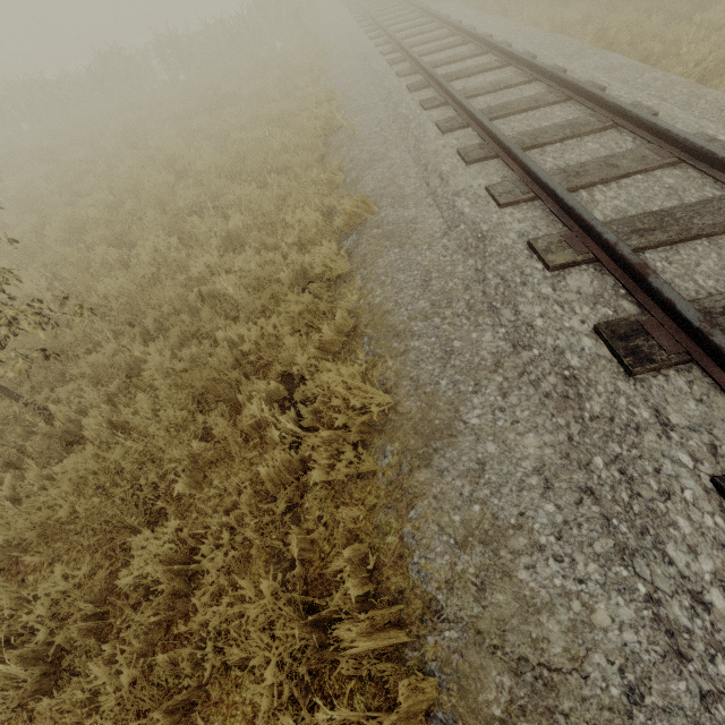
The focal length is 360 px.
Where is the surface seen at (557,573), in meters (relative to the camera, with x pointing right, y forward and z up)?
(1.08, 2.01, -1.17)

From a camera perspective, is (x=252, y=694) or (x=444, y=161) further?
(x=444, y=161)

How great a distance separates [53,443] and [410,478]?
12.4 feet

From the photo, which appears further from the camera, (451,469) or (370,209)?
(370,209)

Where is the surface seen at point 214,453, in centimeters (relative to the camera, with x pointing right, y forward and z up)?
(-144, 353, -89)

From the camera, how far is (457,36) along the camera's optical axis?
31.0ft

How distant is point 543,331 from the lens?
2947 millimetres

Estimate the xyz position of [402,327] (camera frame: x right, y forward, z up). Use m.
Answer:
(0.38, 3.46, 0.33)

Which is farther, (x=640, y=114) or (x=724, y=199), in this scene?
(x=640, y=114)

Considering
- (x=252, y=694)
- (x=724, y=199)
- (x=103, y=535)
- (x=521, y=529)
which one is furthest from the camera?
(x=724, y=199)

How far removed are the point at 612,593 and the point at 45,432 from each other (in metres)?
4.95

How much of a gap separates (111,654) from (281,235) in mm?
4600

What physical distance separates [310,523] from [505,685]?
5.23 ft

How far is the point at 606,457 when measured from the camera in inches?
89.3

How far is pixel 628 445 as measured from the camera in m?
2.24

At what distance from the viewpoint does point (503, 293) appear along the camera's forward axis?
132 inches

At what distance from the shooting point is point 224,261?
5.53 m

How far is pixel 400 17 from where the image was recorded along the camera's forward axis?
41.8 ft

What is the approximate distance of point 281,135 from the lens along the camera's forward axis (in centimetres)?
742

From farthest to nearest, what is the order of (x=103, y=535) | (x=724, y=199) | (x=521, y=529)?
1. (x=724, y=199)
2. (x=103, y=535)
3. (x=521, y=529)

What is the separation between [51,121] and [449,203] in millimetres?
18236

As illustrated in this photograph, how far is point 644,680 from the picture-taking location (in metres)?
1.69
